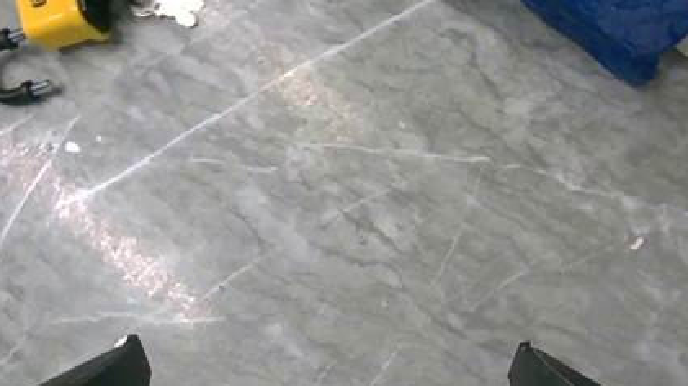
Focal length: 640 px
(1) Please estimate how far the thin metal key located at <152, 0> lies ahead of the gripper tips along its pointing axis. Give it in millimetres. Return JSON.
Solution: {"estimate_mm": 241}
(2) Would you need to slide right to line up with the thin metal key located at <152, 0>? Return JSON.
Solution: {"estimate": false}
